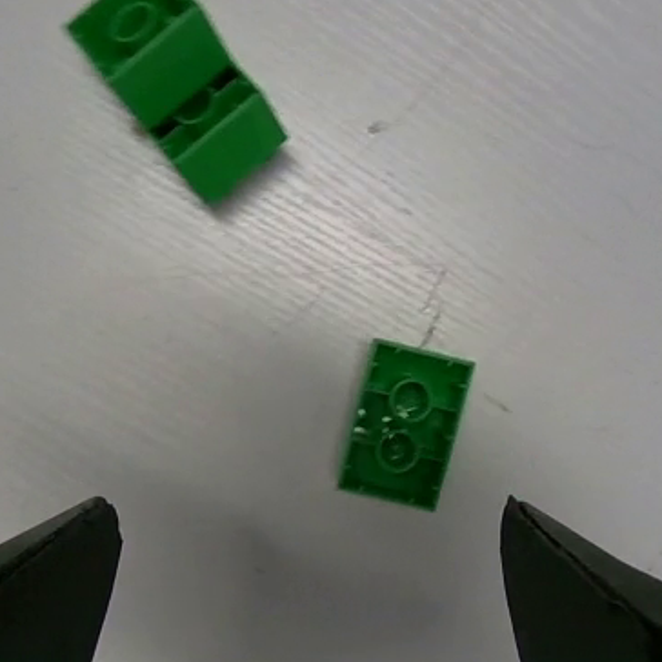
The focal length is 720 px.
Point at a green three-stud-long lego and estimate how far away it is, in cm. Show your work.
Location: (150, 42)
Endpoints: (136, 118), (223, 48)
Size in pixels = sqrt((223 - 136)^2 + (118 - 48)^2) = 112 px
Physical size ≈ 3.0 cm
Distance = focal length * physical size / size in pixels = 720 * 3.0 / 112 = 19.3 cm
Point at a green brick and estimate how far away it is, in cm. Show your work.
Location: (226, 133)
Endpoints: (178, 172), (265, 100)
Size in pixels = sqrt((265 - 178)^2 + (172 - 100)^2) = 113 px
Physical size ≈ 3.1 cm
Distance = focal length * physical size / size in pixels = 720 * 3.1 / 113 = 19.8 cm
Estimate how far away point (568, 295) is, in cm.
23.3
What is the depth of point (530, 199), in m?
0.23
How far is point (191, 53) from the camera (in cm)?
18.7
